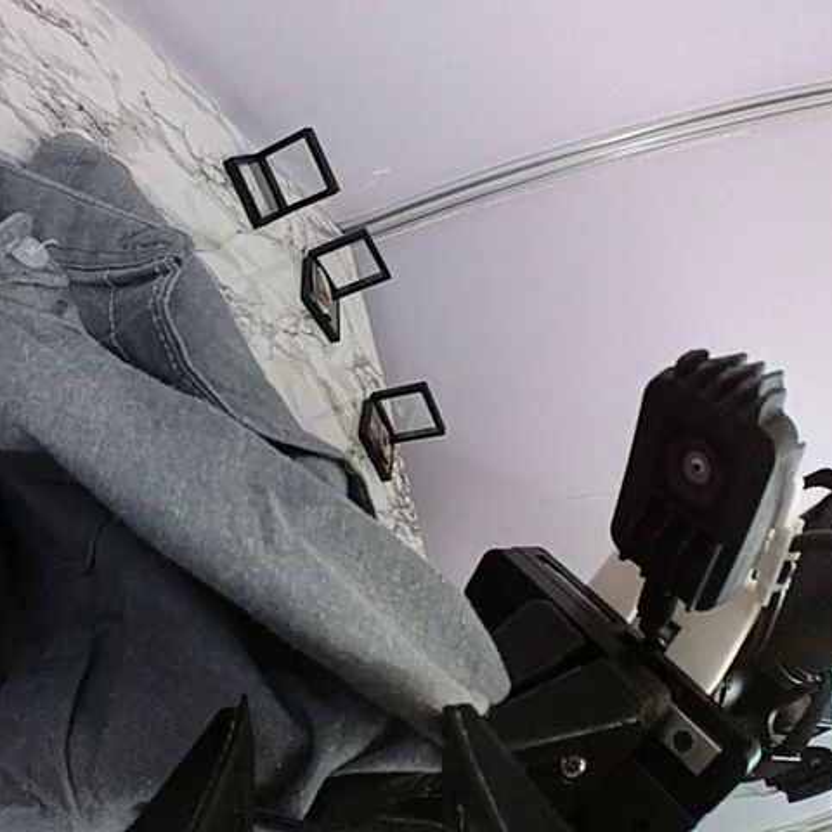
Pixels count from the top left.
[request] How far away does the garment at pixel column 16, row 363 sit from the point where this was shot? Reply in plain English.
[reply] I'd say 9.6 centimetres.
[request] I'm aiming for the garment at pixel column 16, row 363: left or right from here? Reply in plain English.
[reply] Left, as far as I can tell.
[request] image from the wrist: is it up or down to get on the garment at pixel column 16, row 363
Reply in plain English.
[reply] Up.
